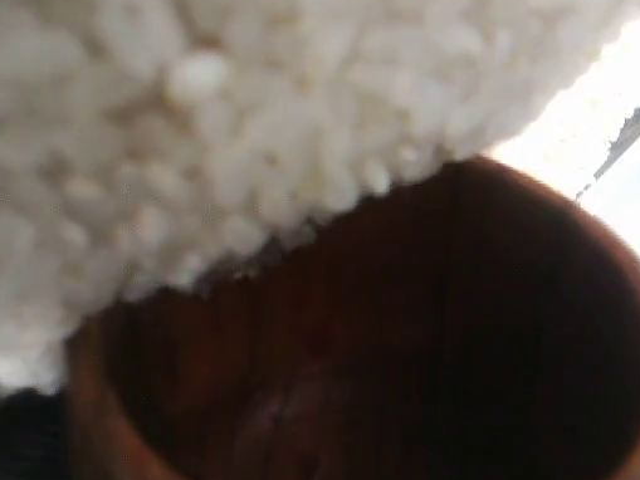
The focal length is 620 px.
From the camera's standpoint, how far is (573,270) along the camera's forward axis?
91mm

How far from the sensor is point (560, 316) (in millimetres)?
95

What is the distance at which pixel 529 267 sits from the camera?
98mm

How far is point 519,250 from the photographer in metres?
0.10
